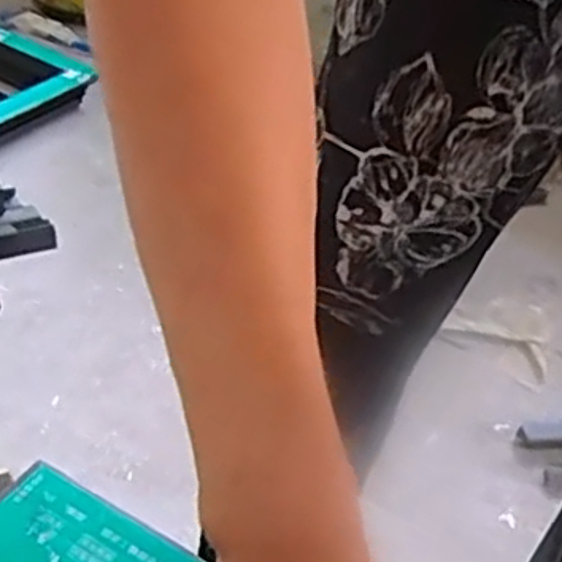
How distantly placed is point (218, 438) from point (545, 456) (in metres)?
0.936

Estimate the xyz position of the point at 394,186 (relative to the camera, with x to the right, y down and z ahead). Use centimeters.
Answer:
(6.4, -5.2, 53.2)

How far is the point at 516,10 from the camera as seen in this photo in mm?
482

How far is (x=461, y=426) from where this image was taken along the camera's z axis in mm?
1262

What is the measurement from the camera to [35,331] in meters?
1.194

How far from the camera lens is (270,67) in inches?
12.31

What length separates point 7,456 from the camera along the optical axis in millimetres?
985

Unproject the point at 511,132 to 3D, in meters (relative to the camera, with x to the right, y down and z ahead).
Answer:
(0.125, -0.079, 0.521)

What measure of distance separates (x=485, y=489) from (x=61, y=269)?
2.162 feet

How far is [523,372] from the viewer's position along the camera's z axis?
130.1 centimetres

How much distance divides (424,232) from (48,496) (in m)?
0.277

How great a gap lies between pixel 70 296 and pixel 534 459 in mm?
662

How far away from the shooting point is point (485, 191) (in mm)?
538

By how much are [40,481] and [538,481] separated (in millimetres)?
858

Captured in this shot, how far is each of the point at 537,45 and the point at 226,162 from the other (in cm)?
25.8

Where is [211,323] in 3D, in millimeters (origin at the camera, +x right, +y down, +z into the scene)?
(-23, 14, 292)

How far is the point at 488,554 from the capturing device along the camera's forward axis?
1.068 m

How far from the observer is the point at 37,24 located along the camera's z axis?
6.486ft
